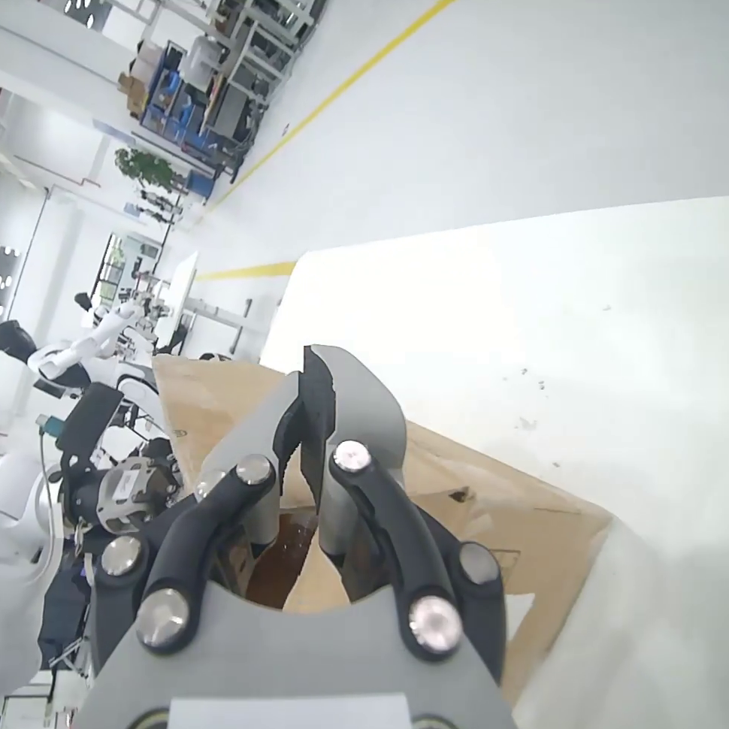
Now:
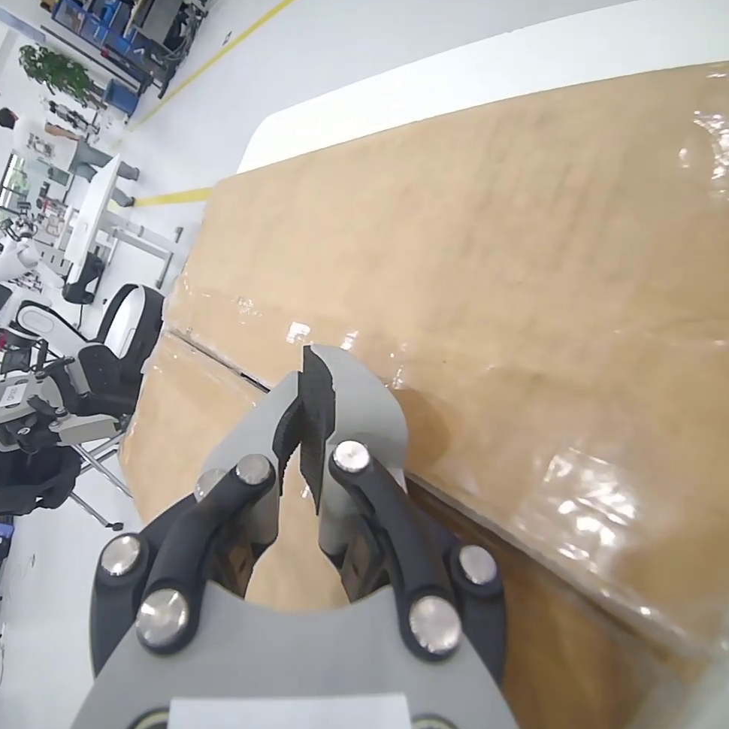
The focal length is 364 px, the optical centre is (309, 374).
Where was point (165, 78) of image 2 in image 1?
[235, 166]
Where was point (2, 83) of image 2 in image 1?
[101, 177]
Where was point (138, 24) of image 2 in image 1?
[211, 124]
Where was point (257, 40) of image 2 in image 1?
[310, 130]
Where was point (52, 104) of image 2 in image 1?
[143, 192]
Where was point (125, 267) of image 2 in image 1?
[203, 338]
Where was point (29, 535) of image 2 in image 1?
hidden
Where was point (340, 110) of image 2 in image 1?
[355, 263]
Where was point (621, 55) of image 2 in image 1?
[531, 270]
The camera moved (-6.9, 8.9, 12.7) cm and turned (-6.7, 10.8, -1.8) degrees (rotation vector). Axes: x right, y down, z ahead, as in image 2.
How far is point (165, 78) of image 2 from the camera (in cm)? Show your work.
Match in image 1: (235, 166)
Lens distortion: too large to triangulate
Depth by eye ≈ 425.5 cm
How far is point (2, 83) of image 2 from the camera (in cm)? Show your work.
Match in image 1: (101, 177)
Lens distortion: too large to triangulate
Depth by eye ≈ 488.1 cm
